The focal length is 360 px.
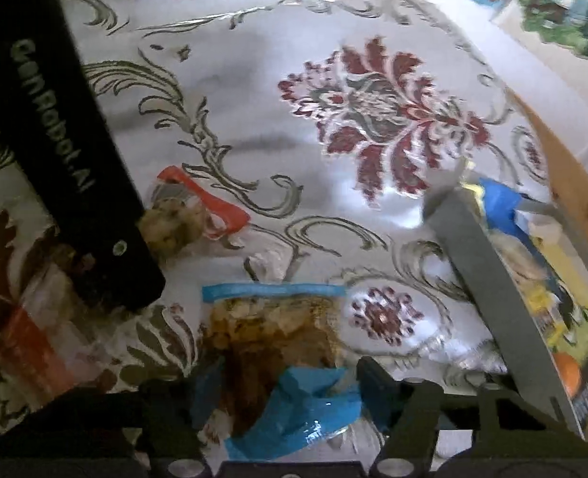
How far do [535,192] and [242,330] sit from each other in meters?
0.33

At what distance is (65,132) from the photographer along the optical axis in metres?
0.06

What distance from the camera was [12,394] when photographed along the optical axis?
0.09 meters

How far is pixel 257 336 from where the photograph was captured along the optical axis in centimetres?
15.3

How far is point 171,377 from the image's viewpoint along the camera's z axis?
0.14 metres

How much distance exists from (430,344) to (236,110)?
190mm

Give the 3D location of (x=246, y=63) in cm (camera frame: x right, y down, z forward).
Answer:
(-3.2, -12.1, 22.3)

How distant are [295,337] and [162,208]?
0.290 feet

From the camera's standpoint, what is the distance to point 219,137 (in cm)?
21.9

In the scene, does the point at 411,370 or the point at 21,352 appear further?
the point at 411,370

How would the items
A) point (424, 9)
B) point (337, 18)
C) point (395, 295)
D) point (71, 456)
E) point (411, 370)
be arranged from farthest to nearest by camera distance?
point (424, 9)
point (337, 18)
point (395, 295)
point (411, 370)
point (71, 456)

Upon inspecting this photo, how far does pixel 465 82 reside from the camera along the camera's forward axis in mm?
310

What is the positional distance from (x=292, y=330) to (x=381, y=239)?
0.12 metres

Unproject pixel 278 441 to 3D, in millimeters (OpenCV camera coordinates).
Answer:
(-6, 75, 118)

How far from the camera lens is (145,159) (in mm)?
188

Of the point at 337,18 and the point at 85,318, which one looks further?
the point at 337,18

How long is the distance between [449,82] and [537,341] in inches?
9.92

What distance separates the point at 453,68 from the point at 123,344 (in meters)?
0.37

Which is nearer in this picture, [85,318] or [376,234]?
[85,318]

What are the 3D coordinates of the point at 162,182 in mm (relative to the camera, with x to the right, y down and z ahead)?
(-71, -32, 186)

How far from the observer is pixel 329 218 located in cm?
24.6

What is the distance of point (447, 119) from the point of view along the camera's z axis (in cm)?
28.6

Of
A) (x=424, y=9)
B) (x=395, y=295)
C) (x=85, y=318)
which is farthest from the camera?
(x=424, y=9)
